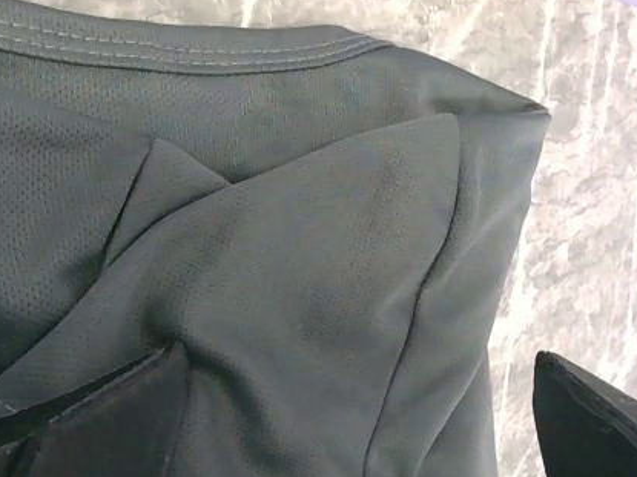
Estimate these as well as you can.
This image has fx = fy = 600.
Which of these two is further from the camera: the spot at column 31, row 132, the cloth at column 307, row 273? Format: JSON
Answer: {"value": "cloth at column 307, row 273"}
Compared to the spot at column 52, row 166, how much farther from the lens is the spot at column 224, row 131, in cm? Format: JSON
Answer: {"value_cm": 3.1}
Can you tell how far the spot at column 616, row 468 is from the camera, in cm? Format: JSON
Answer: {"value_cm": 8.8}
